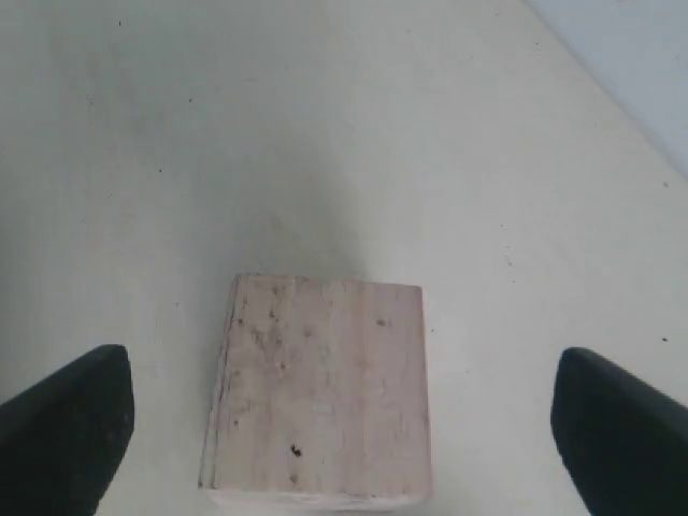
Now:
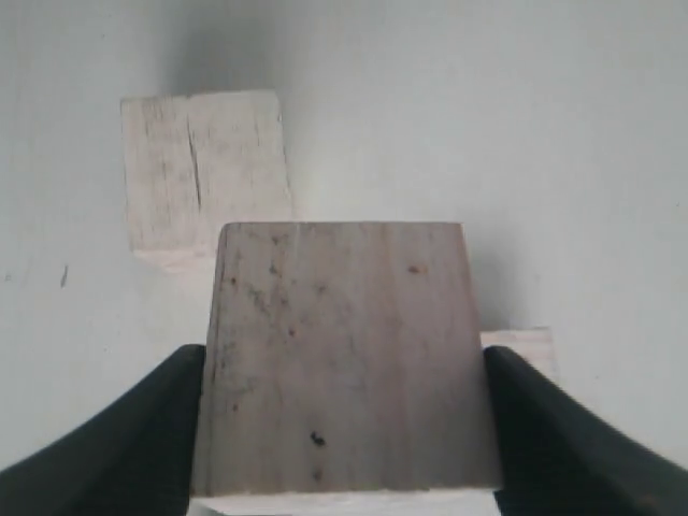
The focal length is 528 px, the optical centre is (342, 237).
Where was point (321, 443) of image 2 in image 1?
on the gripper
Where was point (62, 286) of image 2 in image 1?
out of view
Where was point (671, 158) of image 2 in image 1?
[621, 293]
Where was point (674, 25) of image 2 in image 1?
[553, 120]
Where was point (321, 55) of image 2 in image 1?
[57, 262]
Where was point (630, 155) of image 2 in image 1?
[564, 302]
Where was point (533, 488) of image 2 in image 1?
on the gripper
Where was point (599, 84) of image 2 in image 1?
[486, 213]
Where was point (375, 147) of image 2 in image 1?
[163, 395]
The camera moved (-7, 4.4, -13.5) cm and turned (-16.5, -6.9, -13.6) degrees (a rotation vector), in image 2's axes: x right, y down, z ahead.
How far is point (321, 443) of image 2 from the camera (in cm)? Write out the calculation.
In image 1: it moves with the camera, so can't triangulate
Estimated depth ≈ 7.8 cm
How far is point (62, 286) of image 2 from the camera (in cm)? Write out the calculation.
In image 1: out of view, so can't triangulate
Estimated depth ≈ 31.6 cm
